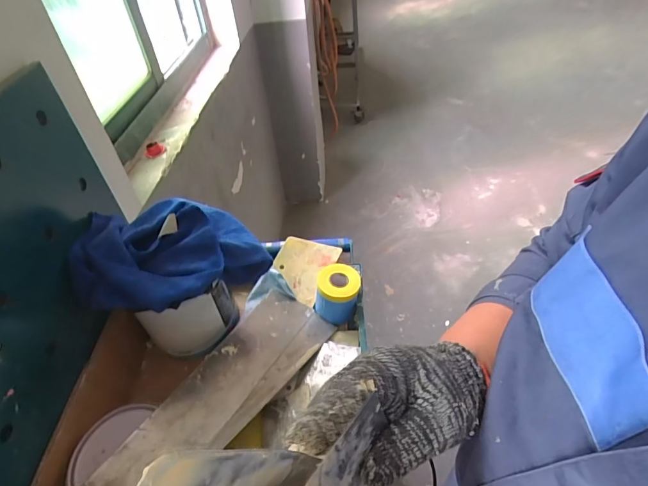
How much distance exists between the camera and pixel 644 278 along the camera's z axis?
0.21 m

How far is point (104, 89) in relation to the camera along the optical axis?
3.842ft

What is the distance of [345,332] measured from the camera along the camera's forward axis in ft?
2.25

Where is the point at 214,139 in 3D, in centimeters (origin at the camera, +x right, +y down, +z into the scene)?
(-32.0, -30.3, 117.4)

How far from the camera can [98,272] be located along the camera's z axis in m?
0.54

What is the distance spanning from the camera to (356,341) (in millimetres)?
681

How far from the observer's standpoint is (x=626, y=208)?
0.754ft

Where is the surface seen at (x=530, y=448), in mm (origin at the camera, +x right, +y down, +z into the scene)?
(126, 125, 245)

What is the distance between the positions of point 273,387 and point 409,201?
61.89 inches

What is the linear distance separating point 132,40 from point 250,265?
72.9 cm

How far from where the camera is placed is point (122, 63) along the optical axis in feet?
3.49

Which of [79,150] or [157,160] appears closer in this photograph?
[79,150]

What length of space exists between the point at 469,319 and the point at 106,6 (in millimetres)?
1168

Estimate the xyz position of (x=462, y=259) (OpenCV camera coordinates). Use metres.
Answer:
(0.589, 0.072, 1.714)

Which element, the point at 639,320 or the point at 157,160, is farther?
the point at 157,160

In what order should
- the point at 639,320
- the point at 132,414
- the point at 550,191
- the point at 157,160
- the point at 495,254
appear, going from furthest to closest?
the point at 550,191
the point at 495,254
the point at 157,160
the point at 132,414
the point at 639,320

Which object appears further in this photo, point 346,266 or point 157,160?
point 157,160

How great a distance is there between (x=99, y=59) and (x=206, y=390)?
3.357ft

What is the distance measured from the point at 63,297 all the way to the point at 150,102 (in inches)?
22.66

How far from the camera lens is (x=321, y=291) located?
0.66 meters

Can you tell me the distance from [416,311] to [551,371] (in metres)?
1.35

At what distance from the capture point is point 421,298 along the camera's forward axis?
1616 mm

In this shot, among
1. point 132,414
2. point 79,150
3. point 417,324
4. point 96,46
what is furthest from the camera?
point 417,324
